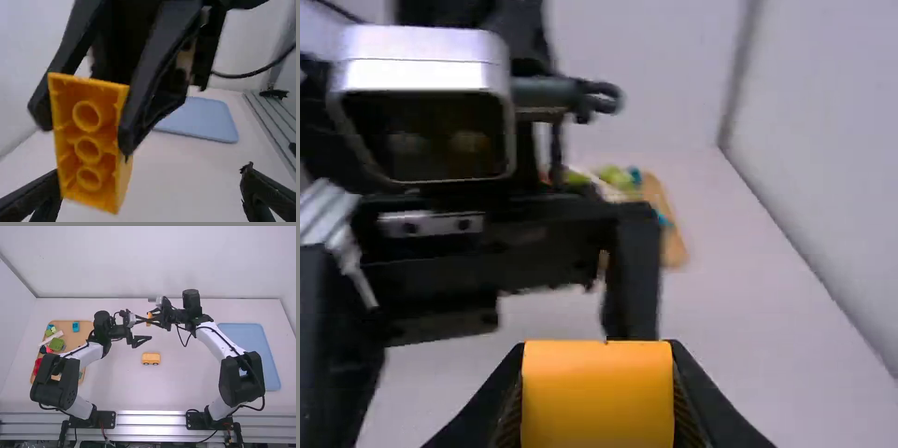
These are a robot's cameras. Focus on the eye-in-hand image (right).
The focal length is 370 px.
[request] Say the depth of pixel (803, 407). Measure in centimeters. Return JSON.
[reply] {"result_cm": 35.9}
[request] Say the depth of pixel (466, 76). Measure in centimeters. Return JSON.
[reply] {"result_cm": 9.1}
[request] Say the depth of pixel (407, 338). Measure in centimeters. Return JSON.
[reply] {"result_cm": 15.6}
[request] Say the depth of pixel (828, 109). Measure in centimeters. Return JSON.
[reply] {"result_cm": 49.2}
[request] Say the depth of pixel (839, 133). Measure in centimeters. Return JSON.
[reply] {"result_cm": 47.6}
[request] Say the depth of pixel (582, 346). Measure in centimeters. Return JSON.
[reply] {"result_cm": 8.2}
[request] What depth does the camera see pixel (366, 84) at, in centimeters? Return JSON.
[reply] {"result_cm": 8.5}
